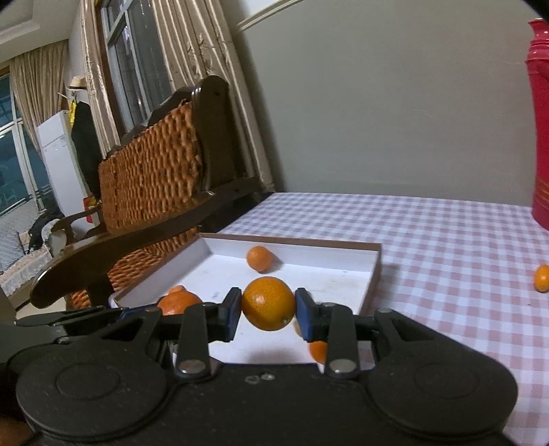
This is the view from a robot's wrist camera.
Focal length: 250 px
The camera's distance to pixel (340, 73) comes out to 0.503 m.
The camera's distance to pixel (66, 361) comes out to 0.045 m.
The camera's distance to pixel (188, 77) comes out to 0.718 m.
The camera's distance to pixel (420, 45) comes out to 0.347 m.
The camera's distance to pixel (413, 62) comes out to 0.381 m.
The camera's distance to pixel (361, 213) comes out to 0.492 m.
